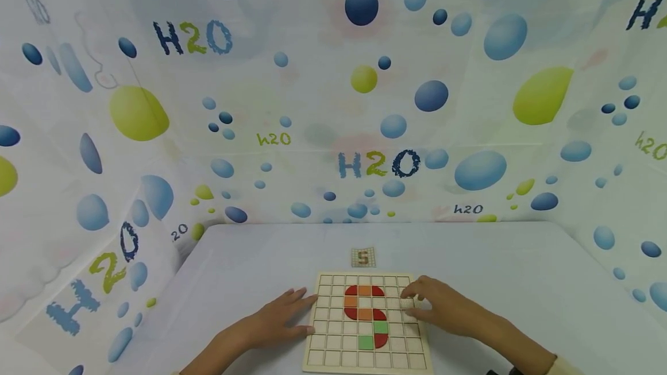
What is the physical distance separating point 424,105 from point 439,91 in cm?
4.1

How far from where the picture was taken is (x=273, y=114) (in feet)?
1.991

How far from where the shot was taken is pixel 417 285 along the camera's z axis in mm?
481

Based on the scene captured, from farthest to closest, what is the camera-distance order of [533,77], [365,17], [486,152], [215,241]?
[215,241], [486,152], [533,77], [365,17]

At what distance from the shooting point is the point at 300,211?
78.5 cm

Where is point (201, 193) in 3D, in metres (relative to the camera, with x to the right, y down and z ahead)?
(-0.363, 0.020, 0.770)

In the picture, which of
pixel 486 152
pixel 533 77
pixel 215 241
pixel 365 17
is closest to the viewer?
pixel 365 17

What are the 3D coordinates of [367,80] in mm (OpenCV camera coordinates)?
(68, -236, 546)

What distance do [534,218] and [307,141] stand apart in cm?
69.3

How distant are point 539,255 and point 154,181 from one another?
0.930 m

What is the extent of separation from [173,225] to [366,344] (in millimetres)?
573

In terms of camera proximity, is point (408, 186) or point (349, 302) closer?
point (349, 302)

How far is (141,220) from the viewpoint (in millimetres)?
563

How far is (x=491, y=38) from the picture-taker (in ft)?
1.611

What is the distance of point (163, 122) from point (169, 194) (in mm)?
201

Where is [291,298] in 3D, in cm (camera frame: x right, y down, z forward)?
(-8.4, 24.9, 56.1)

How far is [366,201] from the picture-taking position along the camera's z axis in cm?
74.9

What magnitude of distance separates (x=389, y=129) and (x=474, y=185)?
11.44 inches

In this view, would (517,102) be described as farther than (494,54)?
Yes

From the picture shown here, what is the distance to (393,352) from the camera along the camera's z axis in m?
0.483

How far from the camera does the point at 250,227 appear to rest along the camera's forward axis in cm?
81.3

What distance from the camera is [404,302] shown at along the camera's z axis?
564 millimetres
